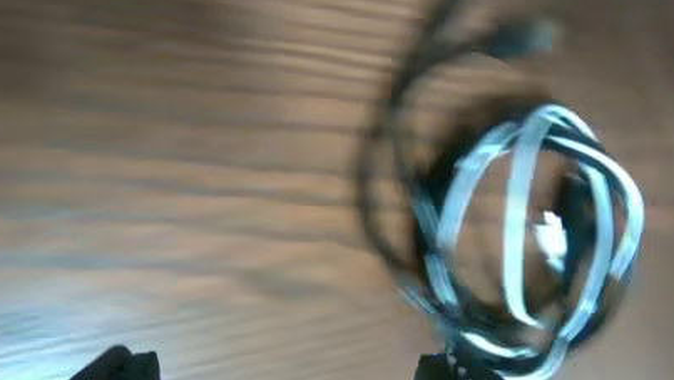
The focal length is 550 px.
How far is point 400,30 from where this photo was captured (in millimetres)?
229

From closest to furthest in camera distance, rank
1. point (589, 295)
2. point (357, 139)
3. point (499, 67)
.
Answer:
point (357, 139) → point (499, 67) → point (589, 295)

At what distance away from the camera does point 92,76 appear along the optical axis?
0.16 metres

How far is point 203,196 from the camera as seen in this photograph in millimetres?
181

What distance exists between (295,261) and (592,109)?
0.649ft

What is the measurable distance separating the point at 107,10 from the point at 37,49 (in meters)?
0.03

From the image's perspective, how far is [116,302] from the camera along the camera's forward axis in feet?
0.55

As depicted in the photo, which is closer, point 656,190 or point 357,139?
point 357,139

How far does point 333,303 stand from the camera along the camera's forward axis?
214 mm

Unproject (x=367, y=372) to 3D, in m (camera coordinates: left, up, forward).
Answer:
(-0.012, -0.075, 0.225)

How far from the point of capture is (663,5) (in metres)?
0.34

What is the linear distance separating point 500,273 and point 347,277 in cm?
8.9

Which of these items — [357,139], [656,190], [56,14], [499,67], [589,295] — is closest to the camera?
[56,14]

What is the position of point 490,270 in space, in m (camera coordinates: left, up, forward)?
(-0.071, -0.038, 0.263)

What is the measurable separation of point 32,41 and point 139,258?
0.07 metres

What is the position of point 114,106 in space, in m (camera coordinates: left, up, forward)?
(0.070, 0.026, 0.165)

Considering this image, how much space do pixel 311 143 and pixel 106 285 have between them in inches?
3.48

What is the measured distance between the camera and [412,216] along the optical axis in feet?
0.78

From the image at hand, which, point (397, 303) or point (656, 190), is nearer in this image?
point (397, 303)

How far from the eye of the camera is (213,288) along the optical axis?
184 mm

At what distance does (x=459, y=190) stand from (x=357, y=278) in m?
0.06

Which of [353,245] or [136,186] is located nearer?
[136,186]

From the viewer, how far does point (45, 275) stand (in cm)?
15.7
